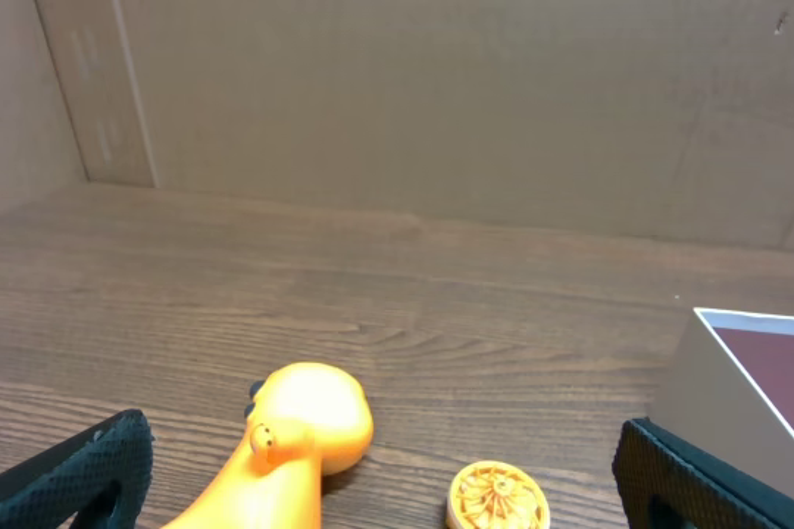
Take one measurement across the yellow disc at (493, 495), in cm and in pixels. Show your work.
True size ≈ 4.9 cm
Opposite edges: (449, 495), (543, 495)
Apparent size = 543 - 449 = 94 px
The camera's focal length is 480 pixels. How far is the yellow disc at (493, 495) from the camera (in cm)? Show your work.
Distance = focal length · true size / apparent size = 480 · 4.9 / 94 = 25.0 cm
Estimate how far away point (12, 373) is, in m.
0.345
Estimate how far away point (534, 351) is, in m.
0.388
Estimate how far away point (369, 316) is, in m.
0.422
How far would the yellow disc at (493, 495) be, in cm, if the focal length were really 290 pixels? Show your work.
Distance = focal length · true size / apparent size = 290 · 4.9 / 94 = 15.1 cm
